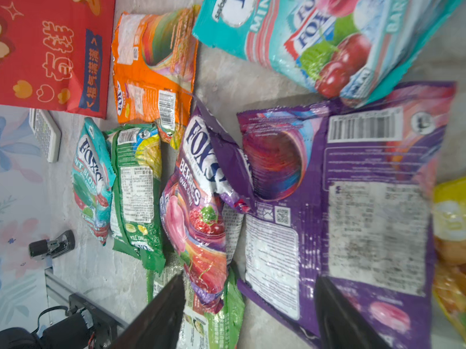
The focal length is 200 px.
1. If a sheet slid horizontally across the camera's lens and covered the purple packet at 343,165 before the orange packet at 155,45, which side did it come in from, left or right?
Right.
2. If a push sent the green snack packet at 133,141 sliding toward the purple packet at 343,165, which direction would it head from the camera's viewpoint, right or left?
Right.
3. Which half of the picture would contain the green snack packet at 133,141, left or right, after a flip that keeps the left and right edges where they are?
Left.
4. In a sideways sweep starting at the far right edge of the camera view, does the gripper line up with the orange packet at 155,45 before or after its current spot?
After.
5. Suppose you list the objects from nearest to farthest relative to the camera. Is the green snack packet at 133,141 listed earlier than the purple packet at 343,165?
No.
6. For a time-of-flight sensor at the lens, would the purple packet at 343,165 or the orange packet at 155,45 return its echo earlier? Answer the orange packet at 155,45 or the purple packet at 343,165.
The purple packet.
